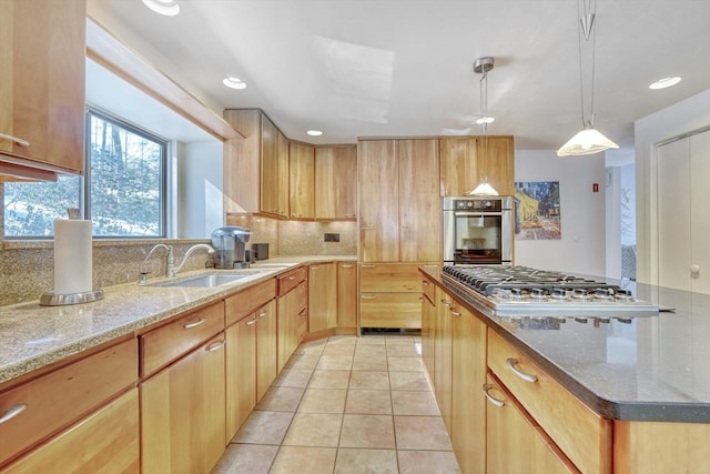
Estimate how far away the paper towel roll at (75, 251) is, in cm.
110.9
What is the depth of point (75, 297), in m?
1.092
